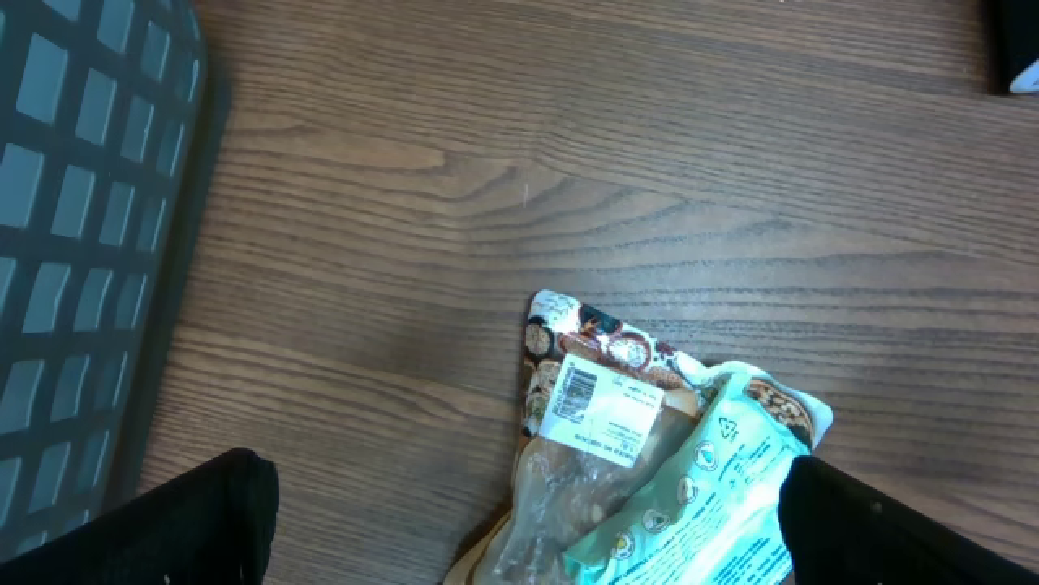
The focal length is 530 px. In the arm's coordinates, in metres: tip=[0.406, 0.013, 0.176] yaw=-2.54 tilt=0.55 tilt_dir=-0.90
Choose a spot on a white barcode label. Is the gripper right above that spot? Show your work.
White barcode label: at (604, 405)
Going straight down, the gripper lands at: (532, 397)
Error right in the image ≈ 0.033 m
Error up in the image ≈ -0.003 m
Image right, in the arm's axes = (cos(yaw), sin(yaw)) = (cos(-2.54), sin(-2.54)) = (-0.824, -0.566)
Image up, in the arm's axes = (-sin(yaw), cos(yaw)) = (0.566, -0.824)
Move = error right × image right + error up × image up = 0.033 × (-0.824, -0.566) + (-0.003) × (0.566, -0.824) = (-0.029, -0.016) m
Goal = tip + move = (0.406, 0.013) + (-0.029, -0.016) = (0.377, -0.003) m
Length of the move = √((-0.029)² + (-0.016)²) = 0.033 m
Lined up (within 0.02 m)? 0.033 ≥ 0.02, so no
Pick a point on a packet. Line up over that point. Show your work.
Packet: at (666, 437)
Going straight down, the gripper lands at: (532, 397)
Error right in the image ≈ 0.061 m
Error up in the image ≈ -0.017 m
Image right, in the arm's axes = (cos(yaw), sin(yaw)) = (cos(-2.54), sin(-2.54)) = (-0.824, -0.566)
Image up, in the arm's axes = (-sin(yaw), cos(yaw)) = (0.566, -0.824)
Move = error right × image right + error up × image up = 0.061 × (-0.824, -0.566) + (-0.017) × (0.566, -0.824) = (-0.060, -0.021) m
Goal = tip + move = (0.406, 0.013) + (-0.060, -0.021) = (0.346, -0.008) m
Length of the move = √((-0.060)² + (-0.021)²) = 0.064 m
Already lined up (within 0.02 m)? 0.064 ≥ 0.02, so no
